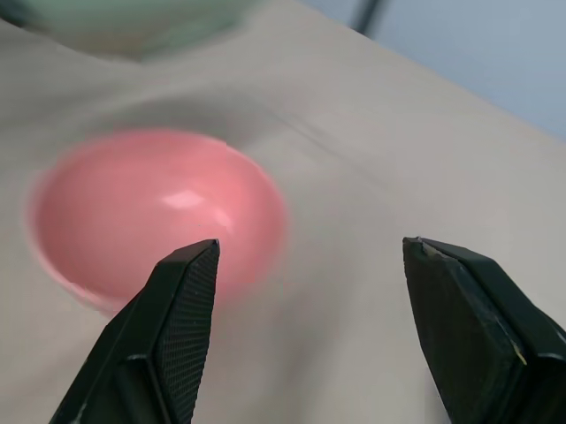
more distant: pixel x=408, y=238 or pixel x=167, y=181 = Pixel x=167, y=181.
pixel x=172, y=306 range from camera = 6.6 cm.
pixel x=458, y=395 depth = 6.9 cm.
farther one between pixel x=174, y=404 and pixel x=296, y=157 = Pixel x=296, y=157.
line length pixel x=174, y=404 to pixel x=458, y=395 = 5.6 cm.
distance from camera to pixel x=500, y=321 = 6.2 cm.
